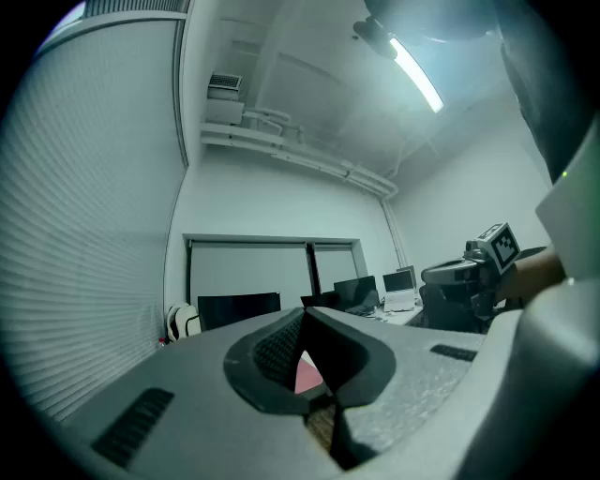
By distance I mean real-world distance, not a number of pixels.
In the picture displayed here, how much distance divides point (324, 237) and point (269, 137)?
136.5 centimetres

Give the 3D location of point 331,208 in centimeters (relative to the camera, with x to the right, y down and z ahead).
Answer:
(45.5, -44.4, 202.3)

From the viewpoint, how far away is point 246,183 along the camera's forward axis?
1.57 meters

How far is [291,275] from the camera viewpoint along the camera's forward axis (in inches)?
61.79

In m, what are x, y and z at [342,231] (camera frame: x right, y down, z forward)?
(0.602, -0.110, 1.963)

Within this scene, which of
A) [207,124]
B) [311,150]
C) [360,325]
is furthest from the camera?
[311,150]

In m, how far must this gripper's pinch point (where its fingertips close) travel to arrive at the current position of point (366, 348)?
0.06

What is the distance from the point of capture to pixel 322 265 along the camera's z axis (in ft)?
6.03

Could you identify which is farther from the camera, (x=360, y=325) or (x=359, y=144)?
(x=359, y=144)

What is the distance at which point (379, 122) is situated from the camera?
1.88 metres

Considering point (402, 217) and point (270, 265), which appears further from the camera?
point (402, 217)

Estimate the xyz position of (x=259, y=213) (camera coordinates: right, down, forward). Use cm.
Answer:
(-44.9, -28.0, 150.2)

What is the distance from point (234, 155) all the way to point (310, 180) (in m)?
1.14

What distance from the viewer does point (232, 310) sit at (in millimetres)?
918

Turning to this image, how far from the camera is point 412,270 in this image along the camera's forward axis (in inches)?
77.13

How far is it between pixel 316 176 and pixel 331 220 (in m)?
0.80

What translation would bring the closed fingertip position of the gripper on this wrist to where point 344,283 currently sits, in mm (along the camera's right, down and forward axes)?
(443, 404, 1263)

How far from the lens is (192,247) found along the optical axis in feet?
3.98

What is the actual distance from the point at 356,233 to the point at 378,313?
1.16m

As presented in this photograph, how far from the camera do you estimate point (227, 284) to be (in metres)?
1.26

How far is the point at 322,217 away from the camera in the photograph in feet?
6.17

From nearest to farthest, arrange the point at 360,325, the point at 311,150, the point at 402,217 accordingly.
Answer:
the point at 360,325 < the point at 311,150 < the point at 402,217

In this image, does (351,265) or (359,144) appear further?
(359,144)

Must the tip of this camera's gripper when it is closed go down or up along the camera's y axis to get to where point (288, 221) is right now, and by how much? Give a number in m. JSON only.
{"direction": "up", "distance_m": 0.251}

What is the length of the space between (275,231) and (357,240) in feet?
4.21

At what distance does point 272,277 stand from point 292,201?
97.1 cm

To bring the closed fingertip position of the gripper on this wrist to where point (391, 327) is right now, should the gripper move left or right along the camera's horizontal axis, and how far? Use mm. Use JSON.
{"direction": "right", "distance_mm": 42}
